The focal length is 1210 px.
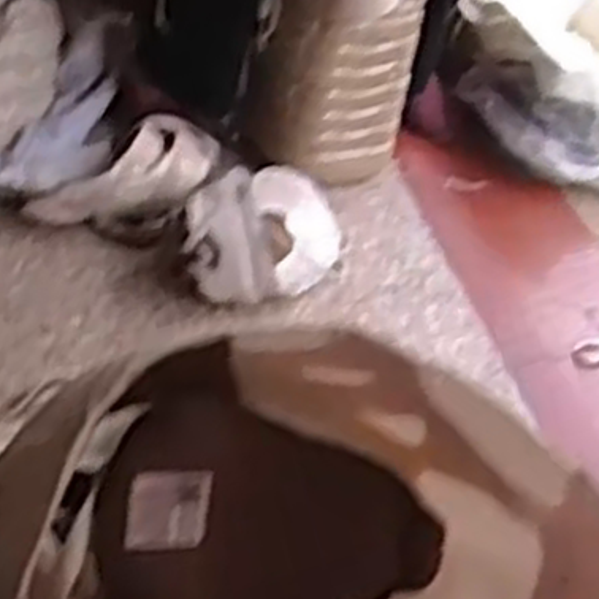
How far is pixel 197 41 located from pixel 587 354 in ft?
2.037

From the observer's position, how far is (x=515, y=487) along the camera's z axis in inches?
15.06

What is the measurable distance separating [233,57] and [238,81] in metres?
0.033

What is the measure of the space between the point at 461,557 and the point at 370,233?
3.730ft

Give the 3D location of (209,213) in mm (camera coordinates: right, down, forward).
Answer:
(-96, -93, 1296)

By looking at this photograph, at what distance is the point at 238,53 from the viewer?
1.554m

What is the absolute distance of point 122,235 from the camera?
1428 mm

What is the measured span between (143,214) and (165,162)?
6.7 centimetres

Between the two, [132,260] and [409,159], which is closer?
[132,260]

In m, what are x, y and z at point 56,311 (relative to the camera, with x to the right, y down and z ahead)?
(-0.266, 0.013, 1.319)

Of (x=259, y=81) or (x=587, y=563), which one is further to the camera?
(x=259, y=81)

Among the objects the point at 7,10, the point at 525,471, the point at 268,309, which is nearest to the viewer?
the point at 525,471

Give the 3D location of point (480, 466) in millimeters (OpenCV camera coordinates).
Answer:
(57, 53, 387)

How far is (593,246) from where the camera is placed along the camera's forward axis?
1.584 meters

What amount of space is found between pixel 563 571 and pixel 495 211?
3.962ft

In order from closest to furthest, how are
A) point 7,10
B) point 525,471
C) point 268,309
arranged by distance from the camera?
point 525,471
point 268,309
point 7,10

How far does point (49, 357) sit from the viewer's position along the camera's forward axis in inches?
49.68

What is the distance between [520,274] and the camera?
58.79 inches

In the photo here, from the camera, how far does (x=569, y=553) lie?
0.395 meters

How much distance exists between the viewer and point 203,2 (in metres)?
1.510

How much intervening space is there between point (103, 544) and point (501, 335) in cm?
105.5

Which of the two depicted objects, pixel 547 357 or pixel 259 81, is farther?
pixel 259 81

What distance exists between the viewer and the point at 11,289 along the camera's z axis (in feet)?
4.412
